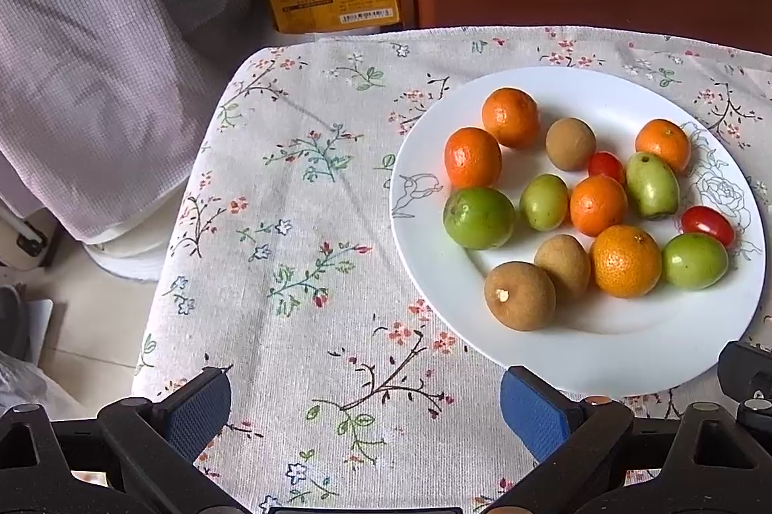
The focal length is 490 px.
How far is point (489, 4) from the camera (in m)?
0.304
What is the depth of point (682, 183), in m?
0.240
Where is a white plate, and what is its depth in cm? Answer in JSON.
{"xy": [613, 347], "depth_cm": 19.5}
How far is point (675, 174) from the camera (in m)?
0.234
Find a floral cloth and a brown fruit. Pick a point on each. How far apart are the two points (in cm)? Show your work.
Floral cloth: at (360, 404), depth ~ 20.6 cm
Brown fruit: at (518, 290), depth ~ 18.8 cm
Offset in the image plane ~ 8.0 cm
Depth offset = 20.6 - 18.8 = 1.8 cm
Straight-line distance = sqrt(offset in the image plane**2 + depth offset**2) = sqrt(8.0**2 + 1.8**2) = 8.2 cm
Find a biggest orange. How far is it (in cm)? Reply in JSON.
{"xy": [624, 255], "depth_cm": 19.4}
